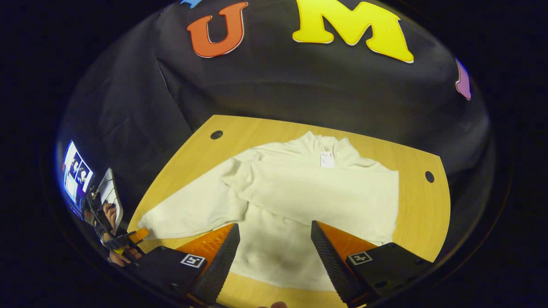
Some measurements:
Q: Pick the nearer of the surface at [217, 127] and the cream sweatshirt at [301, 196].
A: cream sweatshirt at [301, 196]
Q: Pick the nearer of the surface at [213, 76] and the surface at [304, 222].
A: surface at [304, 222]
Q: Pick the nearer of the surface at [201, 114] and the surface at [180, 234].
A: surface at [180, 234]
